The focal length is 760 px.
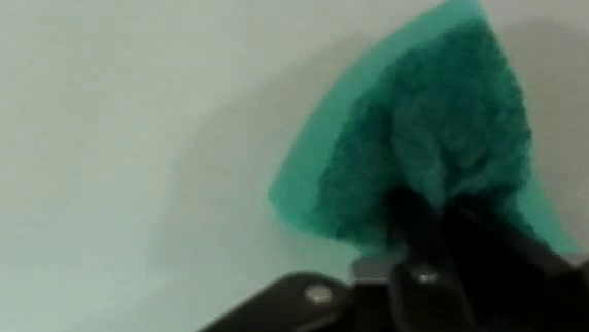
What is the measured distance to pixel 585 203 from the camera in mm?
184

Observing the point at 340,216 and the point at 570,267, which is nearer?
the point at 570,267

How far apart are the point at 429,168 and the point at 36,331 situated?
10.3 cm

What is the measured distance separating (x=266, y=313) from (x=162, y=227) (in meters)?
0.074

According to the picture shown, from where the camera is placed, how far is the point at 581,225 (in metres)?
0.185

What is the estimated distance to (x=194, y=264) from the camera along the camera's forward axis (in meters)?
0.185

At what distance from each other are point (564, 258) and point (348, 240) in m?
0.056

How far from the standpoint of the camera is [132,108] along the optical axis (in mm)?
177

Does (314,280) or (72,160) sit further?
(72,160)

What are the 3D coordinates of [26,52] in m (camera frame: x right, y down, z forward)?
(-0.061, -0.026, 0.173)

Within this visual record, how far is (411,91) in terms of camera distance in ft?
0.539

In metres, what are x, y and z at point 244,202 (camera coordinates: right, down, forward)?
(-0.012, 0.009, 0.182)

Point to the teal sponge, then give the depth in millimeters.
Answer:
[441, 105], 165 millimeters

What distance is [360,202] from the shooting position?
17.3 cm

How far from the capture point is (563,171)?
0.182 m

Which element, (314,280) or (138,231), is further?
(138,231)

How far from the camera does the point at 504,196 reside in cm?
17.0

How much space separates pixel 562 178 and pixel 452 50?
46 mm
